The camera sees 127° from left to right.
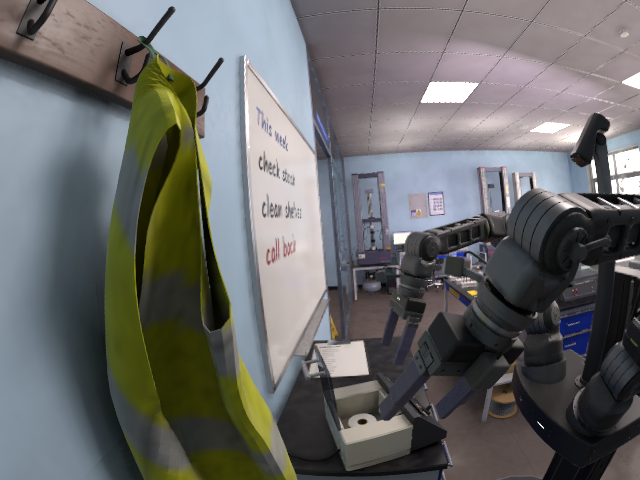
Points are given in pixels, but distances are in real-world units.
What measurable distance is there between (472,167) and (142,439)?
6.83 m

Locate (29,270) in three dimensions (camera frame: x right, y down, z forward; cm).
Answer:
(-24.5, 2.6, 15.3)

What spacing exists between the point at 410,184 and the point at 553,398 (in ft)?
19.11

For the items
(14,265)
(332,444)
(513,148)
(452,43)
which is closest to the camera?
(14,265)

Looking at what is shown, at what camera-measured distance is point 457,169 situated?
576.2 cm

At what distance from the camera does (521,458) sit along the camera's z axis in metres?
1.08

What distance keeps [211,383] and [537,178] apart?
7642mm

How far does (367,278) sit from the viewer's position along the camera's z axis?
574.7 centimetres

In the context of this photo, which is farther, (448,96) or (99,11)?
(448,96)

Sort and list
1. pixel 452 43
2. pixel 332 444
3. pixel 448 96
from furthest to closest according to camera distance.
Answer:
1. pixel 448 96
2. pixel 452 43
3. pixel 332 444

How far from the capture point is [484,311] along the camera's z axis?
0.756ft

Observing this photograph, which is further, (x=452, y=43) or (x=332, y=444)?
(x=452, y=43)

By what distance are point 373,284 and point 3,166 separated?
569.3cm

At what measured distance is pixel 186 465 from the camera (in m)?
0.19

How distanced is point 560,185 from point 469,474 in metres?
7.21

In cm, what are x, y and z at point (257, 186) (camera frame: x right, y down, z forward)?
(-16.1, -13.8, 72.3)

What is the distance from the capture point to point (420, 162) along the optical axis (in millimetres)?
5876

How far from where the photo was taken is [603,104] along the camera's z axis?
226.0 centimetres

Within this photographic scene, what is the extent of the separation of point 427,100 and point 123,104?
3.54 meters

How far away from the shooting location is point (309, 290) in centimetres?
130.0

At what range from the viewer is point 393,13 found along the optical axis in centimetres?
149.2

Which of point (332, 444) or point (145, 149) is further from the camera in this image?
point (332, 444)

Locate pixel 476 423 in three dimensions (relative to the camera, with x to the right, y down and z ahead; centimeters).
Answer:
(111.7, 131.0, 155.0)
